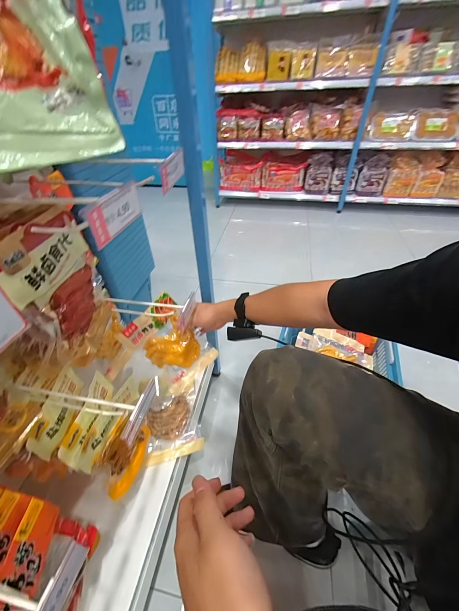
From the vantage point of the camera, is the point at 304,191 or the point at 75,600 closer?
the point at 75,600

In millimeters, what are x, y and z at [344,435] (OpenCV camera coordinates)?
(147, 169, 340)

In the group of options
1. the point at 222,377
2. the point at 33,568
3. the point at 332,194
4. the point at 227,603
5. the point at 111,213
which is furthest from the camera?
the point at 332,194

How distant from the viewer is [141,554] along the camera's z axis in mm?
521

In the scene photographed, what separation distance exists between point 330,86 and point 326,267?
1.23 m

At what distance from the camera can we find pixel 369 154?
194.1cm

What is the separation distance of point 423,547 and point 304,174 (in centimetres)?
223.9

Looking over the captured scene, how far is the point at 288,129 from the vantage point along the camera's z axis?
1.90 metres

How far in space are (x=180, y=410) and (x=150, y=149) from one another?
2.42 meters

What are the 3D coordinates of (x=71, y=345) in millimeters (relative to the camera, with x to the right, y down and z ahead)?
(-250, 64, 407)

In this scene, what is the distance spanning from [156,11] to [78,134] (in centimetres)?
266.2

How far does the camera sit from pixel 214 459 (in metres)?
0.75

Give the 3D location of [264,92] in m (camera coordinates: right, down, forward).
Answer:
(0.220, -1.374, 1.766)

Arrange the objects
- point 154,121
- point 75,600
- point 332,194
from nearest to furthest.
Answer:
point 75,600 < point 332,194 < point 154,121

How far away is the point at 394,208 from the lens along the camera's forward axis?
2.06m

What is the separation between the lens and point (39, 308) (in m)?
0.34

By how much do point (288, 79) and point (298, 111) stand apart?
8.39 inches

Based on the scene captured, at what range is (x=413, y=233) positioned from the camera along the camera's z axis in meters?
2.13

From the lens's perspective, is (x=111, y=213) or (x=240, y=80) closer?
(x=111, y=213)

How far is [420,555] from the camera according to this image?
0.32 metres

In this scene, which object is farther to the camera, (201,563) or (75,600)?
(75,600)

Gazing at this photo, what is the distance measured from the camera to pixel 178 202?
195.3 centimetres

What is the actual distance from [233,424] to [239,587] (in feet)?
2.26
